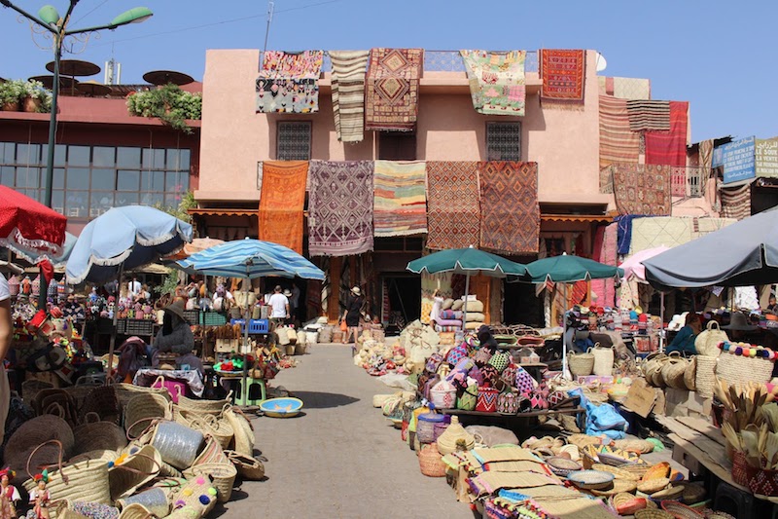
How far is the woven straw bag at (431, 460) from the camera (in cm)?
694.9
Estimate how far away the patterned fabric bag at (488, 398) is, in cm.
773.4
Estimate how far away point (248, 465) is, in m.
6.564
